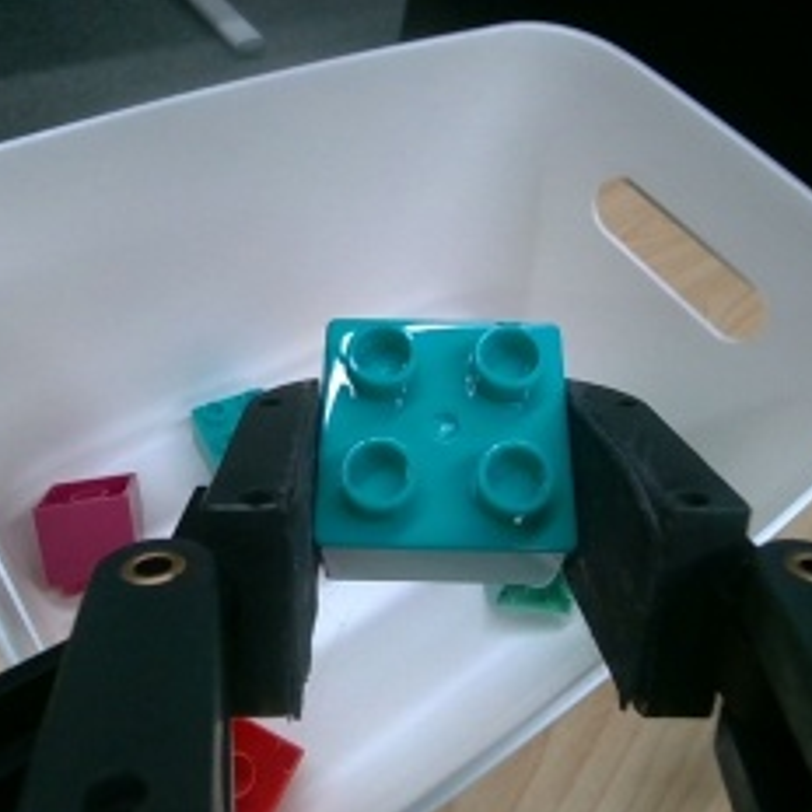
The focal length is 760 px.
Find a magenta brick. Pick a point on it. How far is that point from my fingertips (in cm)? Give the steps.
Where the fingertips would meet: at (429, 453), depth ~ 11.4 cm
Magenta brick: at (85, 526), depth ~ 25.6 cm
Ahead = object depth - fingertip depth = 25.6 - 11.4 = 14.2 cm
Right of the fingertips ~ -10.4 cm
Down from the fingertips ~ 3.4 cm
Total distance = sqrt(ahead**2 + right**2 + down**2) = sqrt(14.2**2 + (-10.4)**2 + 3.4**2) = 17.9 cm
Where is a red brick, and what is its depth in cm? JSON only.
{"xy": [260, 768], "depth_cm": 23.3}
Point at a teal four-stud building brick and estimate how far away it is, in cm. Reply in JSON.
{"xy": [446, 442], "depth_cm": 9.6}
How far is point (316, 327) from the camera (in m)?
0.334
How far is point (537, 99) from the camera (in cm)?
29.6
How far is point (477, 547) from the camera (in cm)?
9.0
